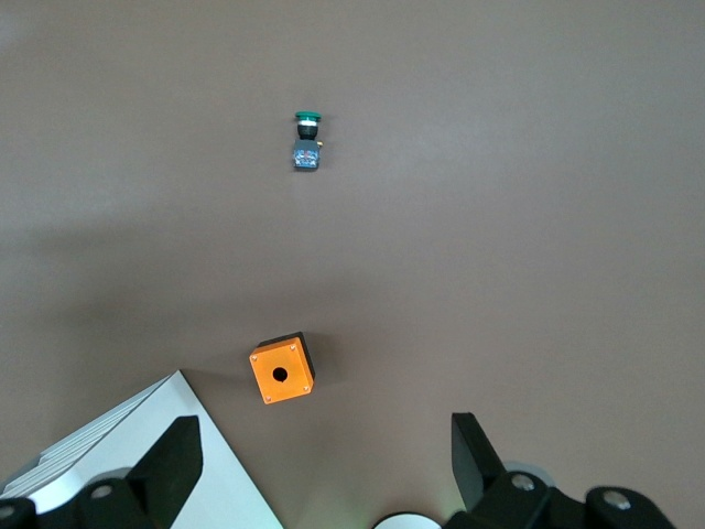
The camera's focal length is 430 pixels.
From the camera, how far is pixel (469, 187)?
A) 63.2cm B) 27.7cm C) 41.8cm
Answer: A
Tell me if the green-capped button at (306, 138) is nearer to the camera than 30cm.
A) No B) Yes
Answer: A
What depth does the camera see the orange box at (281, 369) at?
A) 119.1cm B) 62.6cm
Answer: B
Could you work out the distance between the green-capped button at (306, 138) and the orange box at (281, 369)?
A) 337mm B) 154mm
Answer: A
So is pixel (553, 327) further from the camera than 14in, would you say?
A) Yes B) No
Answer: A
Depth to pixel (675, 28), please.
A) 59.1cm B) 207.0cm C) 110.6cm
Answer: A
